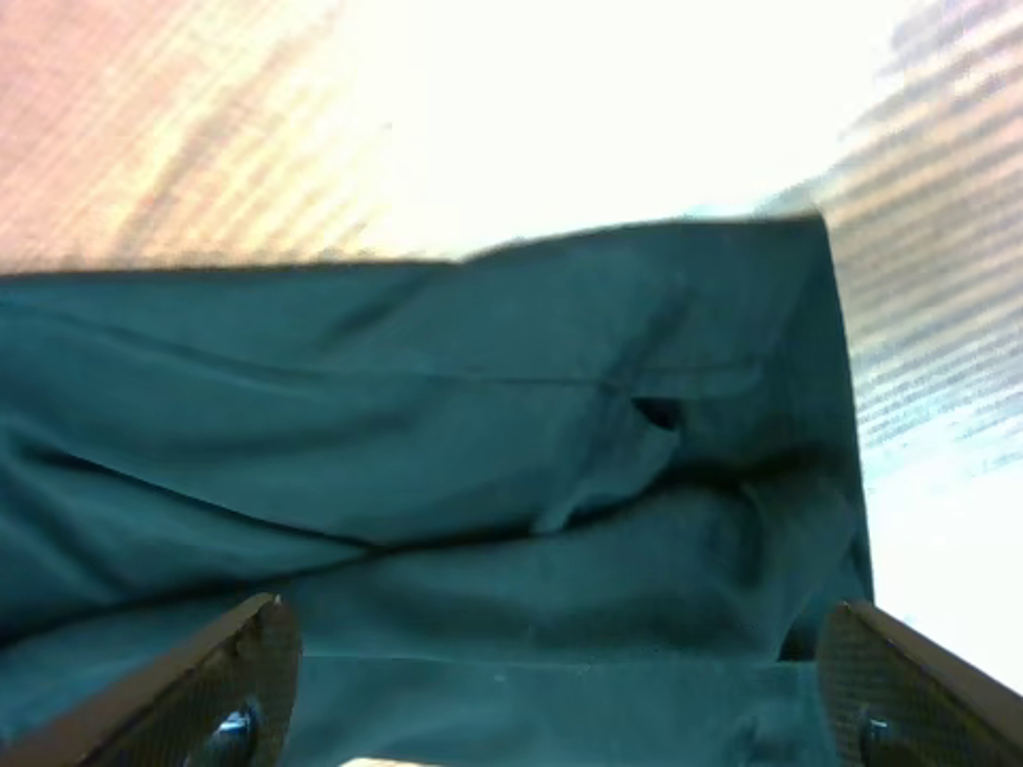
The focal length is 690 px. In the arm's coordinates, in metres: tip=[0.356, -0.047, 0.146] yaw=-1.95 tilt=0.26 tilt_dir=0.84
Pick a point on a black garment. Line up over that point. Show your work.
Black garment: pixel (508, 450)
Where the gripper would land: (668, 336)
Error right in the picture ≈ -0.058 m
Error up in the picture ≈ -0.049 m
Picture right, in the arm's axes = (cos(yaw), sin(yaw)) = (cos(-1.95), sin(-1.95)) = (-0.370, -0.929)
Picture up, in the arm's axes = (-sin(yaw), cos(yaw)) = (0.929, -0.370)
Move = error right × picture right + error up × picture up = -0.058 × (-0.370, -0.929) + (-0.049) × (0.929, -0.370) = (-0.024, 0.072) m
New position = tip + move = (0.356, -0.047) + (-0.024, 0.072) = (0.332, 0.025) m
Length of the move = √((-0.024)² + 0.072²) = 0.076 m
Lined up before moving (within 0.02 m)? 0.076 ≥ 0.02, so no
